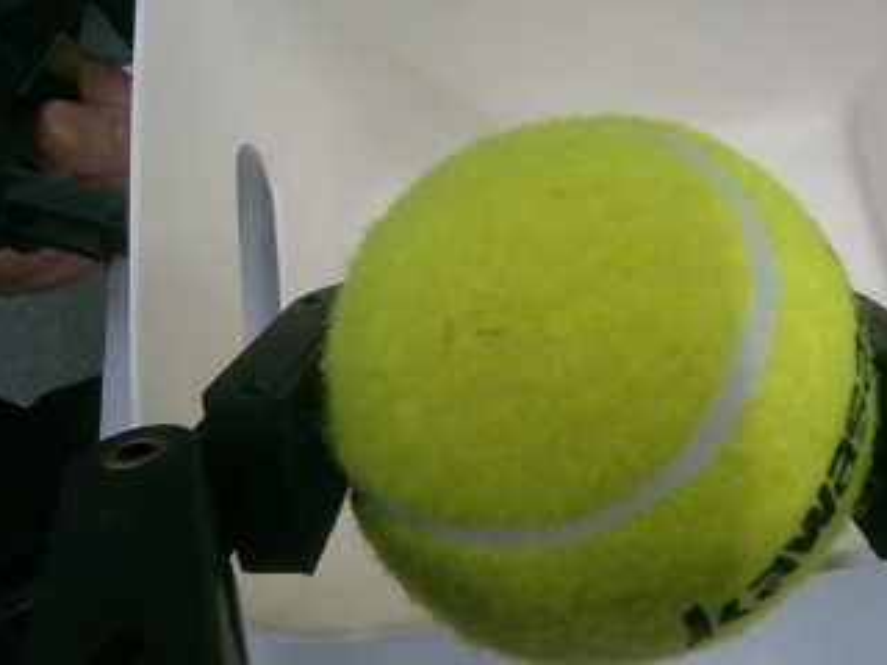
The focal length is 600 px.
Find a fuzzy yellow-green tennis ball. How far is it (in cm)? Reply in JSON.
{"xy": [589, 380], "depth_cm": 6.2}
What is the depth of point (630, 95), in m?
0.26
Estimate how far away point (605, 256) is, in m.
0.06
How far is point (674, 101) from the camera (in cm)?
26.4
